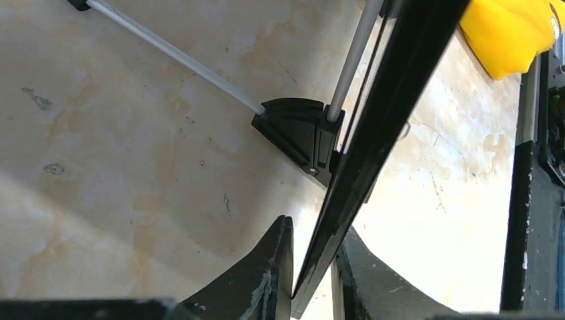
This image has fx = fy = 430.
For the log: distance between the spot at [165, 73] and the spot at [210, 98], in cm? Round it. Just the number.
2
ok so the spot at [541, 227] and the spot at [177, 116], which one is further away from the camera in this shot
spot at [541, 227]
Which is closer: the spot at [153, 196], the spot at [51, 285]?
spot at [51, 285]
camera to the spot at [210, 98] longer than camera to the spot at [356, 166]?
yes
Along the viewing direction, how far away is the spot at [165, 73], in cm? Round it. Just the number.
19
Next, the distance between the spot at [153, 196] and the spot at [541, 227]. Give it in cm. Round it. Just the number.
36
Distance, the spot at [177, 116] to the spot at [51, 285], in cm? Round it. Just the number.
8
